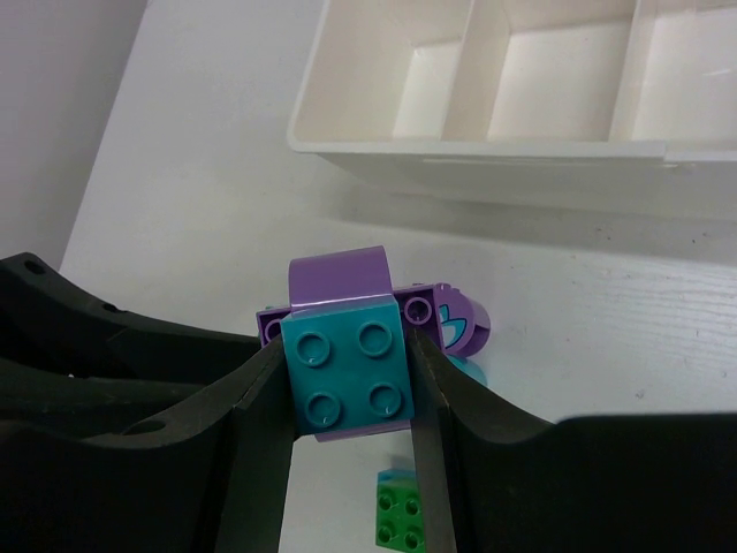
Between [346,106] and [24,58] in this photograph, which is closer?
[346,106]

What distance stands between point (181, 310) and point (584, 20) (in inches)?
16.02

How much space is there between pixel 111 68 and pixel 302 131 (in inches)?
21.67

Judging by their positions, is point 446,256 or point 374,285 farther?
point 446,256

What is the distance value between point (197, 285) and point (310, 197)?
14.8cm

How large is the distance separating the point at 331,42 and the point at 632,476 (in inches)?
12.04

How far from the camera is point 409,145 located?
22.9 cm

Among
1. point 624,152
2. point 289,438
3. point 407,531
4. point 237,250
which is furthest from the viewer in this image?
point 237,250

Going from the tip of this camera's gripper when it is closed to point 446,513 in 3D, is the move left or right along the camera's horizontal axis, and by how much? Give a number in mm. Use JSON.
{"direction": "right", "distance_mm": 17}

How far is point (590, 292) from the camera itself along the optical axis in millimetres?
258

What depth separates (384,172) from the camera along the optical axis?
0.922 feet

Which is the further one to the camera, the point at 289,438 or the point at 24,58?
the point at 24,58

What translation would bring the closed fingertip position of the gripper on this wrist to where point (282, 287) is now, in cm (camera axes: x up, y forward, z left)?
(1.3, 23.1, 6.8)

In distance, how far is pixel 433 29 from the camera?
33.0cm

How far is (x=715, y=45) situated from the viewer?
0.247 m

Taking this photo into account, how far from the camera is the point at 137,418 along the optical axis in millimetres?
130

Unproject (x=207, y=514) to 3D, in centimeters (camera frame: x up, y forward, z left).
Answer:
(-3.3, 6.4, 2.3)

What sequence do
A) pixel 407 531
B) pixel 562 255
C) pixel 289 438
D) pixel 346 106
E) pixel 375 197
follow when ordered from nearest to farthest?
pixel 289 438
pixel 407 531
pixel 562 255
pixel 346 106
pixel 375 197

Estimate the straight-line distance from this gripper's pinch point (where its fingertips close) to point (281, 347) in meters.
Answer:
0.031

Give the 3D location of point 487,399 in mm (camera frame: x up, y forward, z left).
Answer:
(-23, 87, -22)

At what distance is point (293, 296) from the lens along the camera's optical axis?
0.451ft

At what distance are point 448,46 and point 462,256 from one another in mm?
162

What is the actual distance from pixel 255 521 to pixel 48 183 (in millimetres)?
707

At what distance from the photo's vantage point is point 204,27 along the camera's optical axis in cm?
52.6

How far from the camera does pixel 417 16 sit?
0.321 metres

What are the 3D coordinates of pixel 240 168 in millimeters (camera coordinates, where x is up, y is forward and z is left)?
(107, 439, 126)

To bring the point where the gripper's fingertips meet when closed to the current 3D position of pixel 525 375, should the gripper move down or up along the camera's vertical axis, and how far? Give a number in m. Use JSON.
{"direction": "down", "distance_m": 0.037}
